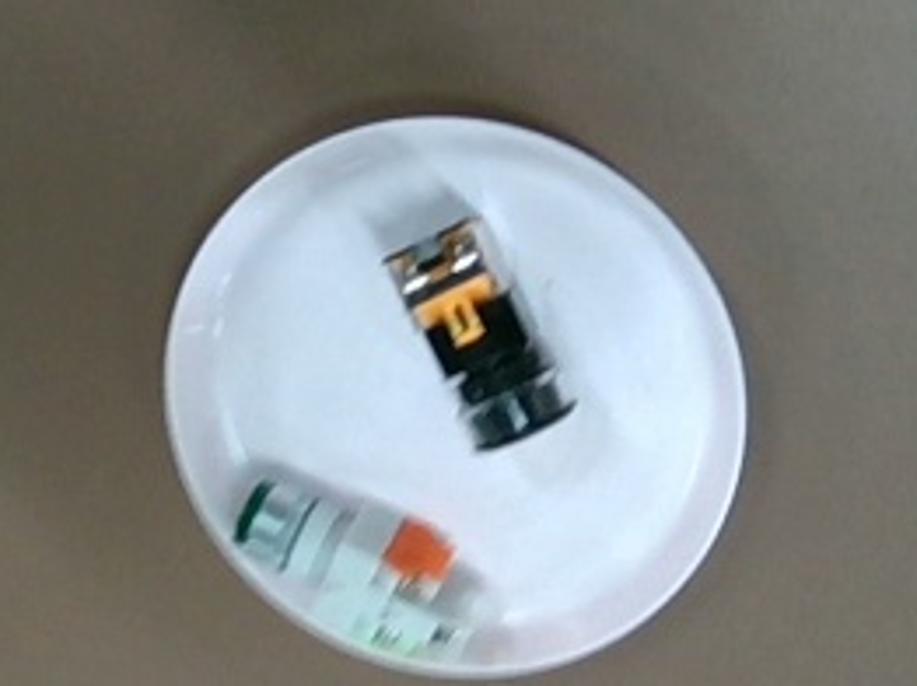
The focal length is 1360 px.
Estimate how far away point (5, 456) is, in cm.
49.1
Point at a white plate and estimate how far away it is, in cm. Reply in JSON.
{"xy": [299, 369], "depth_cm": 44.9}
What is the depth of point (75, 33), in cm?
44.8
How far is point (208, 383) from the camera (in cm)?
45.5
